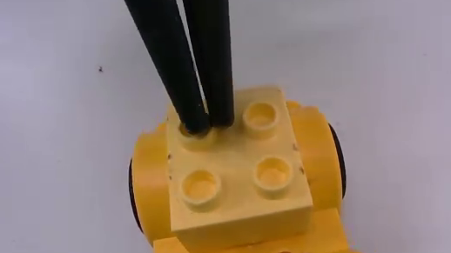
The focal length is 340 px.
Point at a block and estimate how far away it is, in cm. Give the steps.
Pixel: (238, 185)
Edge pixels: (169, 182), (299, 156)
Size in pixels = √((299 − 169)² + (182 − 156)²) = 133 px
Actual size ≈ 3.1 cm
Depth = focal length × actual size / size in pixels = 340 × 3.1 / 133 = 7.9 cm
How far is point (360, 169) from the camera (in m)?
0.123
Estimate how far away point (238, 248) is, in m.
0.088
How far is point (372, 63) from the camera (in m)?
0.151
